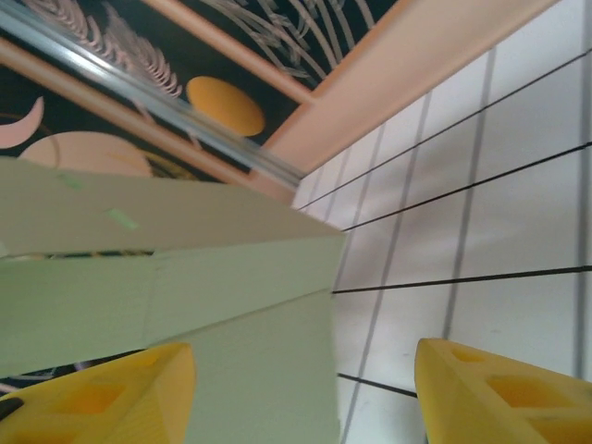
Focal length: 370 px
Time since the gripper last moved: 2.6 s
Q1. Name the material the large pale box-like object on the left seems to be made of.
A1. Cardboard or stiff paper

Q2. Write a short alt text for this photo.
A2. A tilted view past two yellow gripper fingers shows a pale box-like object on a white tiled surface.

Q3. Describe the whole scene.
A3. The view is tilted, with two yellow gripper fingers at the bottom edge and a large pale box-like object on the left. White tiles with dark and grey lines between them cover the right side. Behind them, a pinkish frame borders a dark area decorated with pale line patterns and a yellow oval.

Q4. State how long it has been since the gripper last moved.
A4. It has been 2.6 s since the gripper last moved.

Q5. What distance separates the box at column 185, row 277 from the camera in centimeters?
A5. 14.4

